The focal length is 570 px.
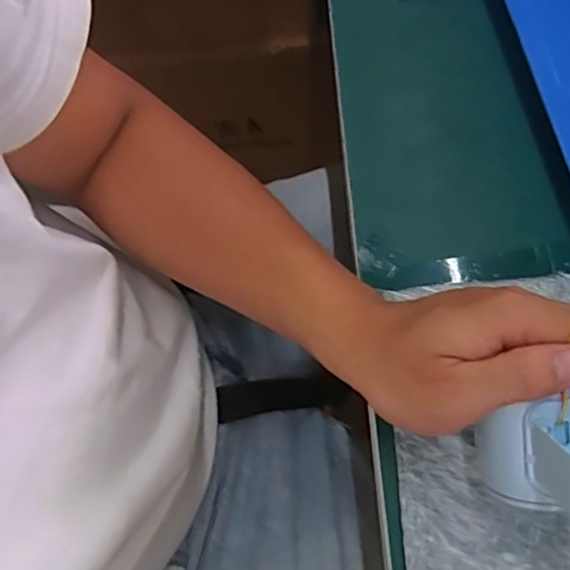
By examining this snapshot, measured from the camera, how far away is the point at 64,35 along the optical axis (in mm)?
310

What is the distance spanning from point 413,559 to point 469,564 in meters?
0.03

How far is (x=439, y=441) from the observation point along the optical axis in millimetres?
307

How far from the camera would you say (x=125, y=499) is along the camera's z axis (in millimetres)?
326

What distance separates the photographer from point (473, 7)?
0.38 meters

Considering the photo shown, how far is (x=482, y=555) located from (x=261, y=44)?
0.76 meters

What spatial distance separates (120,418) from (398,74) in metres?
0.28

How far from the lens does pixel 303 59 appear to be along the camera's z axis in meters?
0.84

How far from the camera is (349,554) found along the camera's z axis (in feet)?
1.50

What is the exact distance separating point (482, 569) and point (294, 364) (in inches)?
10.39

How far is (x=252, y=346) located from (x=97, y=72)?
0.791 feet

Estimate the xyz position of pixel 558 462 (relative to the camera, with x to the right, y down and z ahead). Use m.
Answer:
(0.103, 0.066, 0.212)

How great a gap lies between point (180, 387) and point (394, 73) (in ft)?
0.83

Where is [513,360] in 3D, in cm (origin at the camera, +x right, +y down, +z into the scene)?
(9.5, 3.0, 23.0)

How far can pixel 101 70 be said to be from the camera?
0.36 meters

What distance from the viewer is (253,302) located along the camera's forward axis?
1.066 ft

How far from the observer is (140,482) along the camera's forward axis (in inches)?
13.21

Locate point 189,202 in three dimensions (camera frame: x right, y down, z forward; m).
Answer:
(-0.051, -0.049, 0.339)
